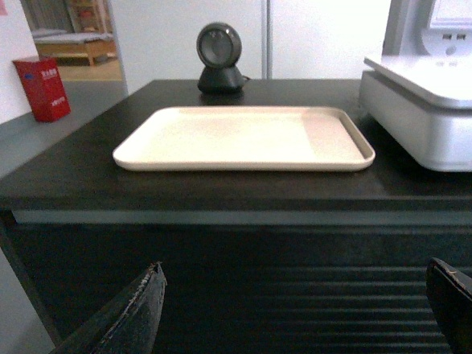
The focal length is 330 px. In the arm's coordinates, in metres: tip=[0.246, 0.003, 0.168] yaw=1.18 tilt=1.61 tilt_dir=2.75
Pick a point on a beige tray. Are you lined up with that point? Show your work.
Beige tray: pixel (181, 138)
Going straight down, the gripper lands: below the picture
Error right in the picture: about -0.126 m
Error up in the picture: about 0.376 m
Picture right, in the arm's axes = (cos(yaw), sin(yaw)) = (cos(1.18), sin(1.18)) = (0.381, 0.925)
Picture up, in the arm's axes = (-sin(yaw), cos(yaw)) = (-0.925, 0.381)
Move = error right * picture right + error up * picture up = -0.126 * (0.381, 0.925) + 0.376 * (-0.925, 0.381) = (-0.396, 0.027) m
New position = tip + move = (0.246, 0.003) + (-0.396, 0.027) = (-0.150, 0.030) m
Length of the move = sqrt((-0.396)^2 + 0.027^2) = 0.397 m
Lined up (within 0.02 m)? 0.397 >= 0.02, so no
